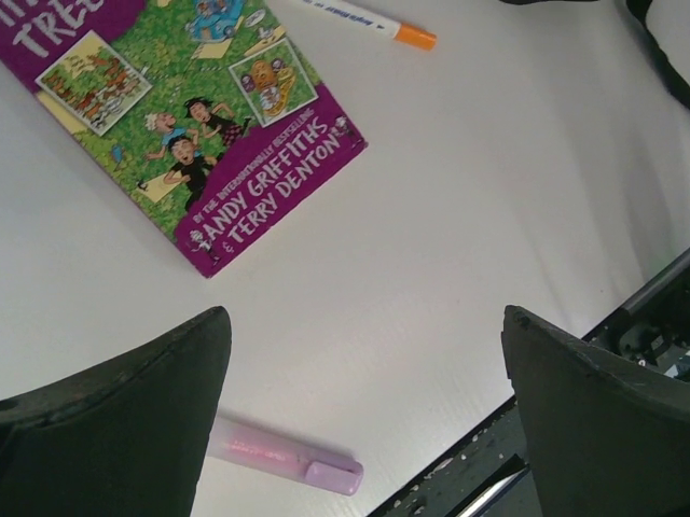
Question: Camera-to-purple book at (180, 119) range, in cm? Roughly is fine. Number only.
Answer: 26

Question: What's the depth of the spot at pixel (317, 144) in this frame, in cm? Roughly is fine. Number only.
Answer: 29

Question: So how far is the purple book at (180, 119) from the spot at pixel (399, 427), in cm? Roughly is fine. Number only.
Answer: 26

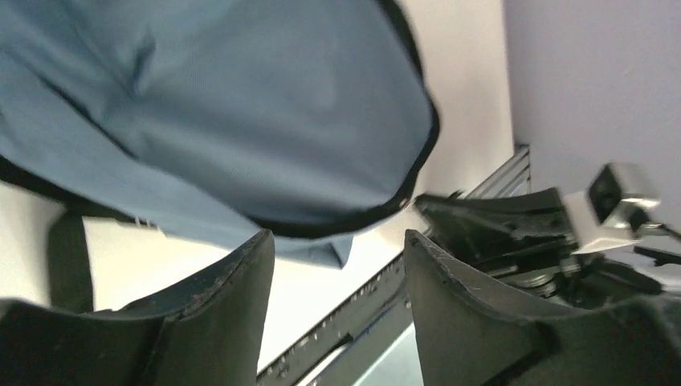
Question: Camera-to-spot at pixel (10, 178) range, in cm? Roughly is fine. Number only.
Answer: 22

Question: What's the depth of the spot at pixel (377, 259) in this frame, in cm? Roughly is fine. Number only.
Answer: 47

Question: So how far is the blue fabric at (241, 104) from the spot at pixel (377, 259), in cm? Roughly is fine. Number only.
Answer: 30

